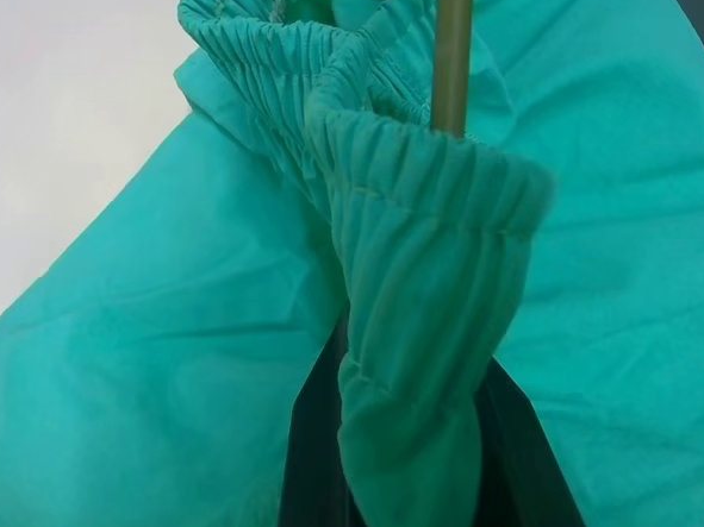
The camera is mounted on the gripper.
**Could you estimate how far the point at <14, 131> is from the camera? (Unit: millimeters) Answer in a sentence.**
It's about 206mm away.

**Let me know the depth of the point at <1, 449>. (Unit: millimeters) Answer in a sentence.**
The camera is 127mm from the point at <1, 449>.

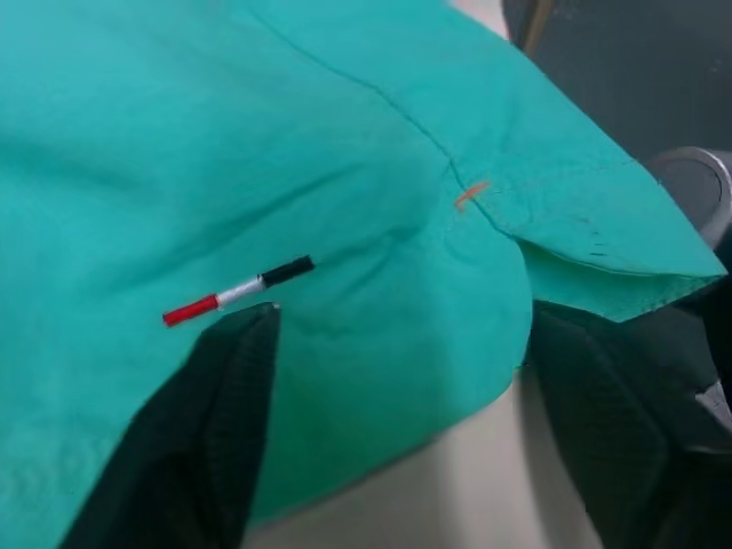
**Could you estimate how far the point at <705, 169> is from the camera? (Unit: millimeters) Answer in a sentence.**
It's about 259mm away.

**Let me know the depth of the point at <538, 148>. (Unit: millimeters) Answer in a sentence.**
The camera is 116mm from the point at <538, 148>.

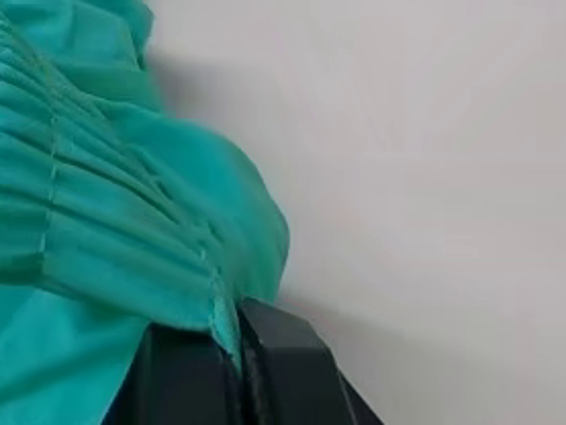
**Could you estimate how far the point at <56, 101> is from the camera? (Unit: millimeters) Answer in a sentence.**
It's about 97mm away.

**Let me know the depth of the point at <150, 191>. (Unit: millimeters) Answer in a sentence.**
The camera is 96mm from the point at <150, 191>.

